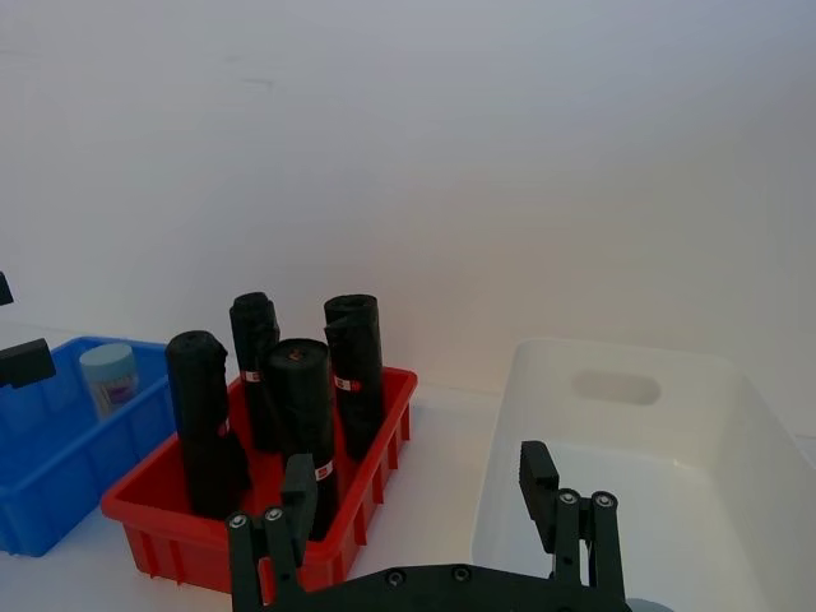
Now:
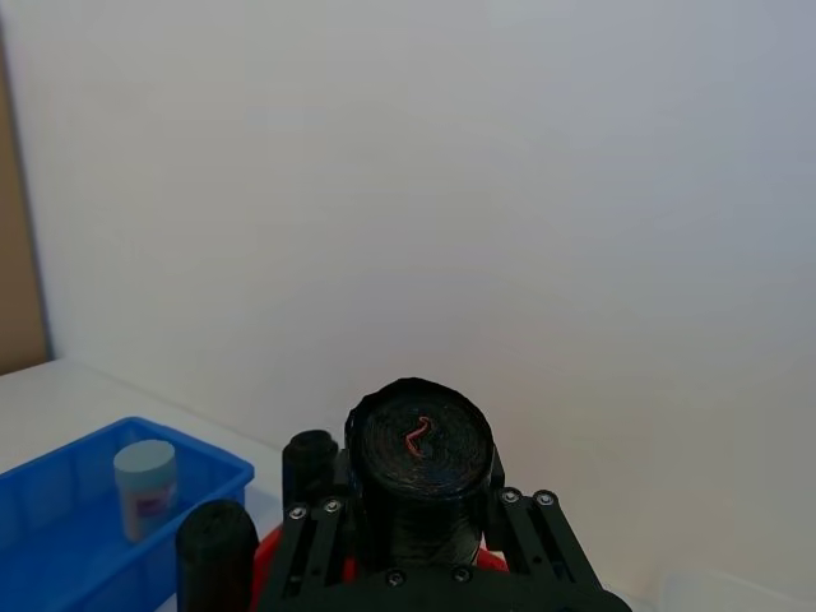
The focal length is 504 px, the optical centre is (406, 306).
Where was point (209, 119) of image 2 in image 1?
[102, 59]
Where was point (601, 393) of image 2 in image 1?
[464, 242]
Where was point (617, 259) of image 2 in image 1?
[460, 136]
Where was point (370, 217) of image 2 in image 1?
[267, 131]
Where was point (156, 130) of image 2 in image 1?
[47, 75]
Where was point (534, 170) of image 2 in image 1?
[391, 74]
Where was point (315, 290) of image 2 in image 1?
[229, 203]
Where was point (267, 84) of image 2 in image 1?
[154, 22]
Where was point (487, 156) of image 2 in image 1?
[354, 67]
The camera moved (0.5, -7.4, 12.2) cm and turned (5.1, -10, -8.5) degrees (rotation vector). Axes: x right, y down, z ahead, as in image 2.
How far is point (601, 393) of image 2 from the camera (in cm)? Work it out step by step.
Match in image 1: (464, 242)
Lens distortion: small
Without the rotation = (464, 242) rotated by (-5.1, 10, 8.5) degrees = (561, 302)
Parallax in y = 302 - 393 = -91 px
Pixels from centre = 302 - 306 = -4 px
Depth = (focal length * move down - pixels from centre * move ahead) / parallax = (504 * (-7.4) - (-4) * 12.2) / (-91) = (-3729.6 - (-48.8)) / (-91) = -3680.8 / (-91) = 40.4 cm
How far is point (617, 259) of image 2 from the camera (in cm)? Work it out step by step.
Match in image 1: (460, 136)
Lens distortion: small
Without the rotation = (460, 136) rotated by (-5.1, 10, 8.5) degrees = (571, 196)
Parallax in y = 196 - 259 = -63 px
Pixels from centre = 196 - 306 = -110 px
Depth = (focal length * move down - pixels from centre * move ahead) / parallax = (504 * (-7.4) - (-110) * 12.2) / (-63) = (-3729.6 - (-1342)) / (-63) = -2387.6 / (-63) = 37.9 cm
